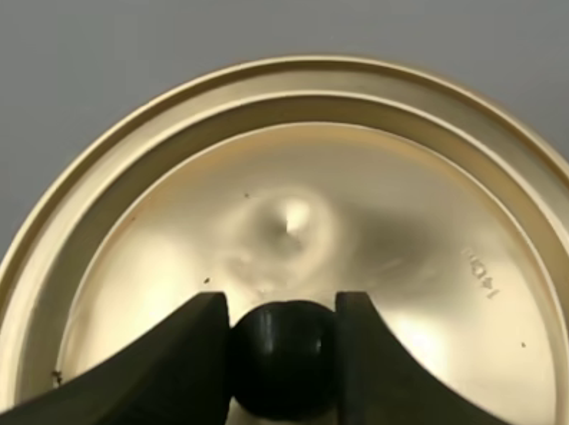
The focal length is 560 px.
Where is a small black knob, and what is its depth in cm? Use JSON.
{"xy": [283, 342], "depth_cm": 11.5}
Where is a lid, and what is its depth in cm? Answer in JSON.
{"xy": [285, 178], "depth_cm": 15.3}
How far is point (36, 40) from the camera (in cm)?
27.3
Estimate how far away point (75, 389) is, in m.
0.08
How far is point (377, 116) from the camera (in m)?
0.15
